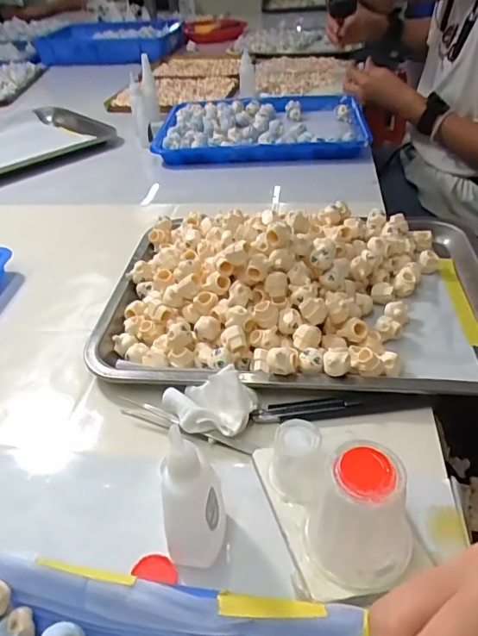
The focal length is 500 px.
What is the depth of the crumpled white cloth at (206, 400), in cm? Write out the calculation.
Edges: (162, 400), (257, 400)
True size ≈ 6.8 cm
Size in the image = 257 − 162 = 95 px
Depth = focal length × true size / size in the image = 500 × 6.8 / 95 = 35.8 cm
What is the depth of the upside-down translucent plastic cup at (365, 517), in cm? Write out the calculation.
Edges: (358, 441), (359, 594)
True size ≈ 8.0 cm
Size in the image = √((359 − 358)² + (594 − 441)²) = 153 px
Depth = focal length × true size / size in the image = 500 × 8.0 / 153 = 26.1 cm
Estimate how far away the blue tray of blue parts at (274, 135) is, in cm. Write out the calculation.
Edges: (151, 143), (370, 133)
True size ≈ 37.4 cm
Size in the image = √((370 − 151)² + (143 − 133)²) = 219 px
Depth = focal length × true size / size in the image = 500 × 37.4 / 219 = 85.4 cm
